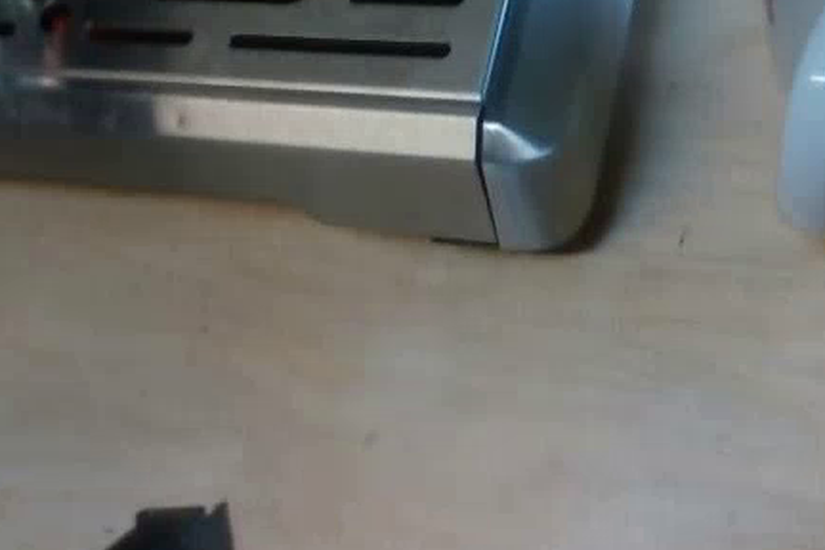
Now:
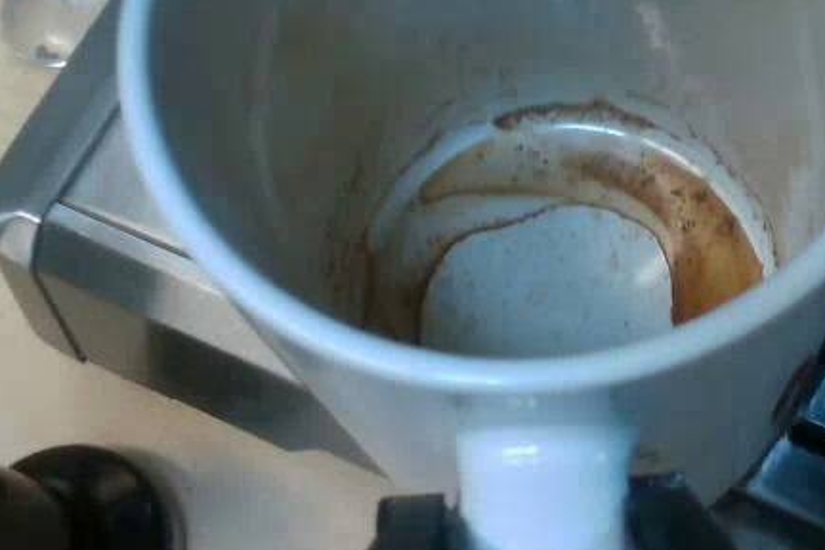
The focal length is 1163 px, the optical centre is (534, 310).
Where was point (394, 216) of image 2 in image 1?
out of view
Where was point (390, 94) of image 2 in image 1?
out of view
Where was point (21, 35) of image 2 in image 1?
out of view
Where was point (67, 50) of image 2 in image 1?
out of view
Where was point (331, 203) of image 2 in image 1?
out of view
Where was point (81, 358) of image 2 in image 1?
out of view
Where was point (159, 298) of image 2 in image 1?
out of view
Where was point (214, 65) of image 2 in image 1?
out of view
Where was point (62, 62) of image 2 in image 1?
out of view
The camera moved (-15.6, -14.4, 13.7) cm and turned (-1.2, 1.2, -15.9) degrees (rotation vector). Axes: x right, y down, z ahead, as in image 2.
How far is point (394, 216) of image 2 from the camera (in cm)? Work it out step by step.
Same point in image 1: out of view, so can't triangulate
Depth by eye ≈ 17.9 cm
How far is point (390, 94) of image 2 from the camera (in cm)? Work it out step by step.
Same point in image 1: out of view, so can't triangulate
Depth by eye ≈ 16.8 cm
